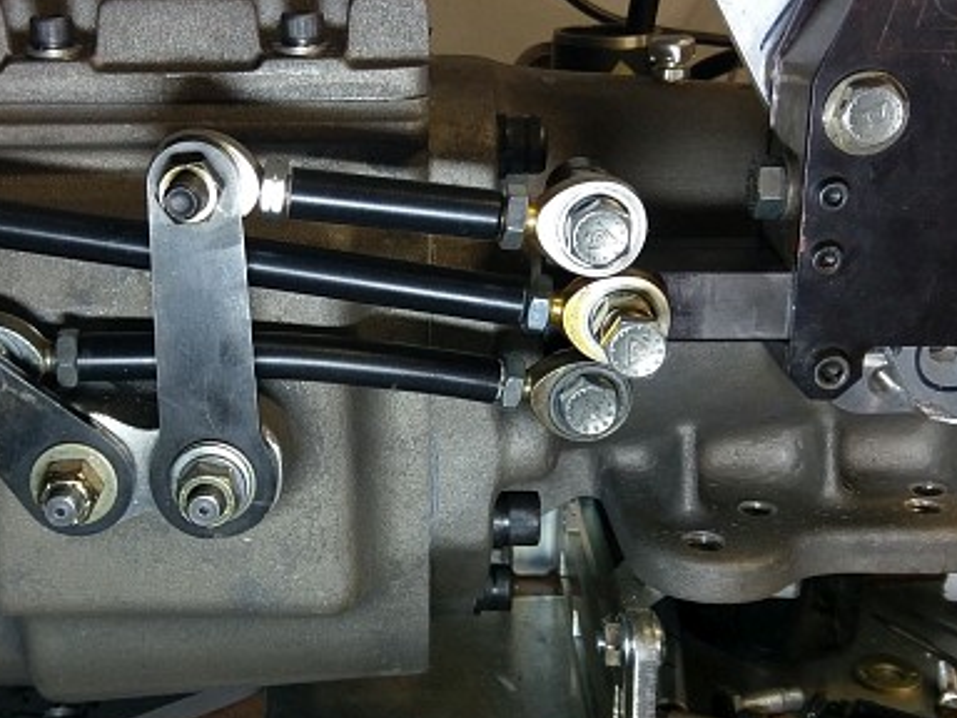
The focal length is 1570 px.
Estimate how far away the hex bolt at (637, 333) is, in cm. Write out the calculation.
Endpoints: (631, 298), (631, 377)
Actual span ≈ 2.0 cm
Span in pixels = 377 - 298 = 79 px
Distance = focal length · actual span / span in pixels = 1570 · 2.0 / 79 = 39.7 cm
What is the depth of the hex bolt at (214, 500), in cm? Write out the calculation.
Endpoints: (178, 502), (243, 502)
Actual span ≈ 1.7 cm
Span in pixels = 243 - 178 = 65 px
Distance = focal length · actual span / span in pixels = 1570 · 1.7 / 65 = 41.1 cm
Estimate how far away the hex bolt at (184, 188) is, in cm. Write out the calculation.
Endpoints: (189, 160), (189, 224)
Actual span ≈ 1.6 cm
Span in pixels = 224 - 160 = 64 px
Distance = focal length · actual span / span in pixels = 1570 · 1.6 / 64 = 39.2 cm
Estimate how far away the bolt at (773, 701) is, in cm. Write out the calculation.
Endpoints: (731, 709), (816, 698)
Actual span ≈ 3.3 cm
Span in pixels = √((816 - 731)² + (709 - 698)²) = 86 px
Distance = focal length · actual span / span in pixels = 1570 · 3.3 / 86 = 60.2 cm
